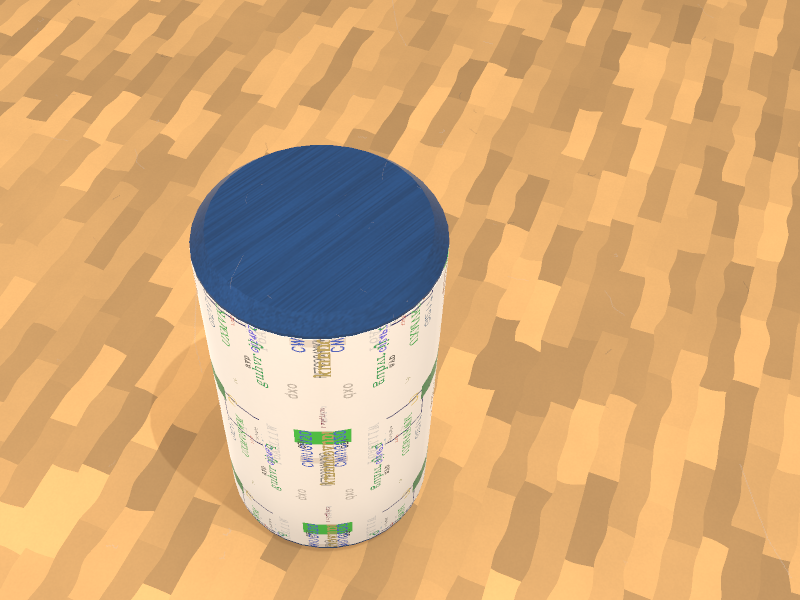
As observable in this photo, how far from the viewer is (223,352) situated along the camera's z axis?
9.91 inches

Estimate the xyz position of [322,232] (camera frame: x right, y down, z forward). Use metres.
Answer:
(-0.019, -0.017, 0.244)

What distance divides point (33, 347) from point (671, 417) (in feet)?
0.784

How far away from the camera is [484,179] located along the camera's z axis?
0.434m

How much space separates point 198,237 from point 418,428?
0.090m

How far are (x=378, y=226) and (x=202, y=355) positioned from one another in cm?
14.6

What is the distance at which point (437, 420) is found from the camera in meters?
0.354

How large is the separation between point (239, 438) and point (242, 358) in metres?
0.048

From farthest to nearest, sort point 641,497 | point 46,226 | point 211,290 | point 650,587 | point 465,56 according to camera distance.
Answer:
1. point 465,56
2. point 46,226
3. point 641,497
4. point 650,587
5. point 211,290

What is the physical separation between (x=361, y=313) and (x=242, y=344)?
0.105 feet

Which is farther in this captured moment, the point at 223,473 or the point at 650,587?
the point at 223,473

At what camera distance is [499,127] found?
17.94 inches

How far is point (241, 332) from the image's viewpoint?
236mm

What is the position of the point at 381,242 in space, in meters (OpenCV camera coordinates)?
(-0.005, -0.014, 0.243)

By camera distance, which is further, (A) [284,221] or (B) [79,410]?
(B) [79,410]

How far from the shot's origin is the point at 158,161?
0.434 metres

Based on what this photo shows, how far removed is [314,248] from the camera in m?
0.241

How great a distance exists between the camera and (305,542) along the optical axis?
31.5cm

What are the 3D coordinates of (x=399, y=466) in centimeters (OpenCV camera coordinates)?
(0.0, 5.0, 29.4)

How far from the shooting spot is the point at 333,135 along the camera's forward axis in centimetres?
44.8

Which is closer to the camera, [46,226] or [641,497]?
[641,497]

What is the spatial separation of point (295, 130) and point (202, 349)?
0.128m

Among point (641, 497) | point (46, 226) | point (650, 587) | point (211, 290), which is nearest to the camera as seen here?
point (211, 290)
